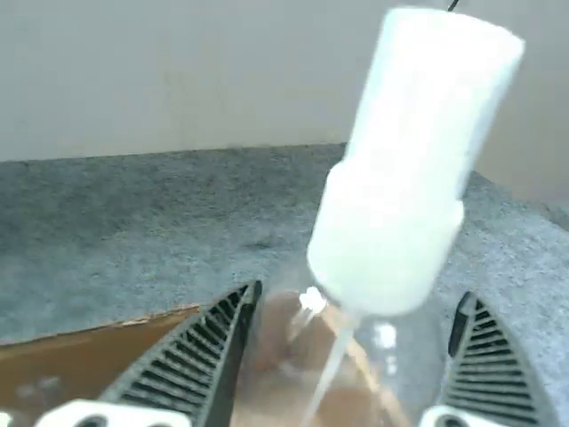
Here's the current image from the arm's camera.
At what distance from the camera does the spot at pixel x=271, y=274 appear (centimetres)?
22.7
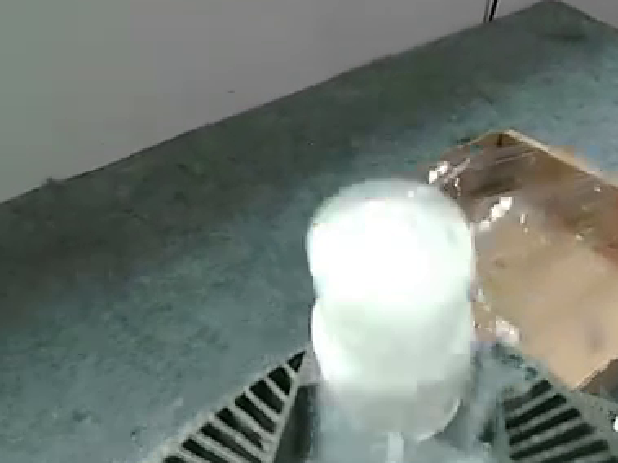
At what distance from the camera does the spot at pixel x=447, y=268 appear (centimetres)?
9.9
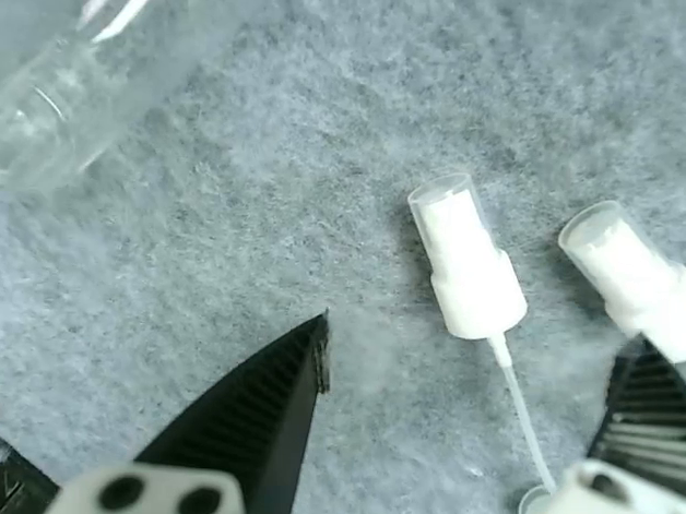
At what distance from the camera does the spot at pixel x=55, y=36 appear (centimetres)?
13.5
